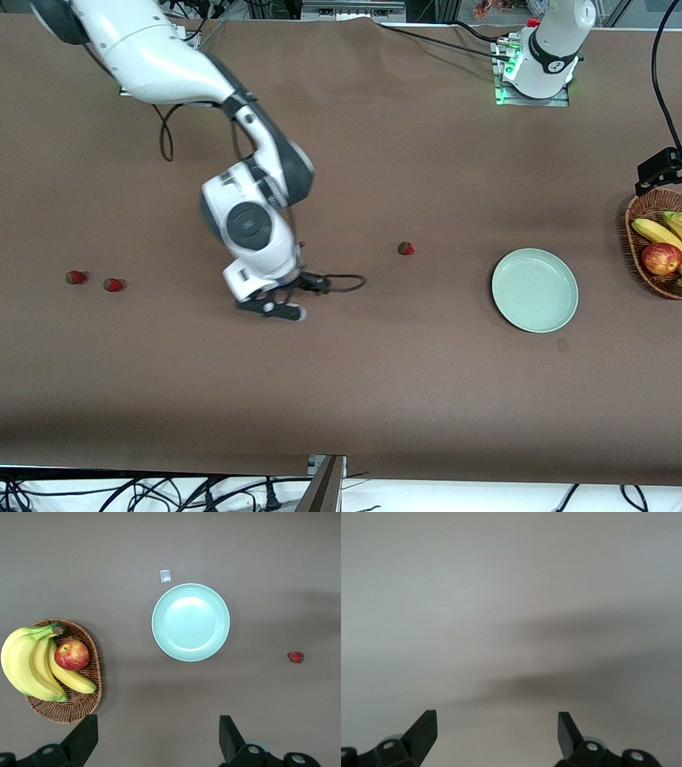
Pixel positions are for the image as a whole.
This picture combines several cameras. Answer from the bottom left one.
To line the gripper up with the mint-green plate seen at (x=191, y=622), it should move 59 mm to the right and 80 mm up.
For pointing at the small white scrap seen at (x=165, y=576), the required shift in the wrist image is up.
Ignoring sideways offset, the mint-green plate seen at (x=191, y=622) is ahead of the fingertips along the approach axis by 385 mm.
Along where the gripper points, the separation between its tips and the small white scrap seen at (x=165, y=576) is 384 mm.
